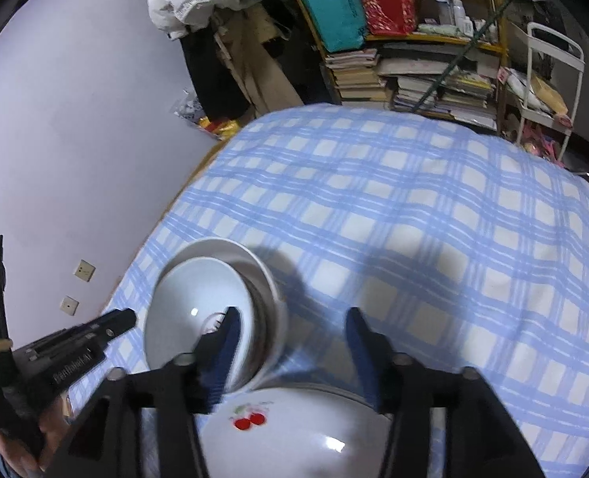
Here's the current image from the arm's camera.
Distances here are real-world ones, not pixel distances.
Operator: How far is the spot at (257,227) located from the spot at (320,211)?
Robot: It's about 7 centimetres.
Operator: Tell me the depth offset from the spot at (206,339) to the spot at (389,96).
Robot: Around 71 centimetres, I think.
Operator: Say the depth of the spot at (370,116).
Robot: 33 centimetres or so.
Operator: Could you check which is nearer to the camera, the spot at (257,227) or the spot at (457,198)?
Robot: The spot at (457,198), I think.
